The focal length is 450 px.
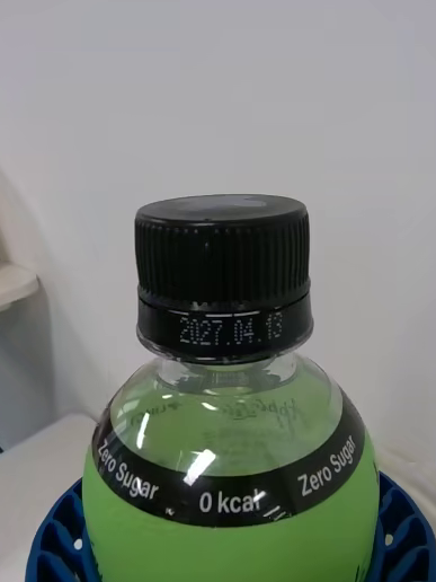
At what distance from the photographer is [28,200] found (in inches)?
22.57

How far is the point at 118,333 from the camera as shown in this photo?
55.8 centimetres

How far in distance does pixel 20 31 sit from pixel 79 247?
21.9 centimetres

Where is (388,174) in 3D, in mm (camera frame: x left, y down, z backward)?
(-91, -62, -238)

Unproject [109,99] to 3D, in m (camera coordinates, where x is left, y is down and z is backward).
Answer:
(0.091, -0.161, -0.387)

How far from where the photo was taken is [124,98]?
0.37m

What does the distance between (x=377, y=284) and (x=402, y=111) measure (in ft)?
0.31

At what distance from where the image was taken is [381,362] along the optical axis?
0.28 metres

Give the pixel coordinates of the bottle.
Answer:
(231, 488)

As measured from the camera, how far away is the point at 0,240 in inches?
27.72

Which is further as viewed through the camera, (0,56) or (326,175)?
(0,56)

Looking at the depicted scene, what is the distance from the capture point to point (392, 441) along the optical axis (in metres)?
0.30

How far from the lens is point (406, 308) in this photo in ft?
0.83

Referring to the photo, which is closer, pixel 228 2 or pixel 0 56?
pixel 228 2

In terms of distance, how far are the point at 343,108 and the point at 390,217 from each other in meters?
0.06

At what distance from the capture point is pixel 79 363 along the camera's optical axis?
685mm

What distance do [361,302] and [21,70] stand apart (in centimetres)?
41.2

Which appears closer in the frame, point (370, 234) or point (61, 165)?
point (370, 234)
